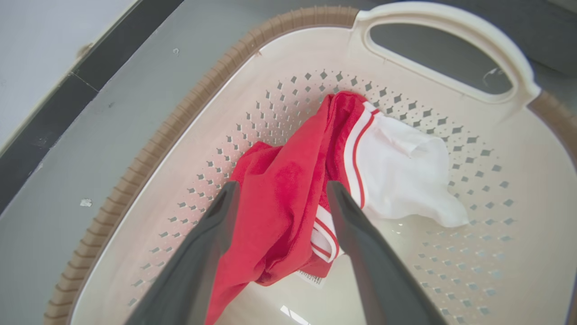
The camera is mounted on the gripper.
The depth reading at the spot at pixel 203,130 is 16 cm.
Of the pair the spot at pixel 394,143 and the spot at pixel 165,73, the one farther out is the spot at pixel 165,73.
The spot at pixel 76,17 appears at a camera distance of 25 cm.
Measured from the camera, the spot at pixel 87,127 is 30 cm away.
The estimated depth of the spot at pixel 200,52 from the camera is 33 cm.
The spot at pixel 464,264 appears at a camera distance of 15 cm.
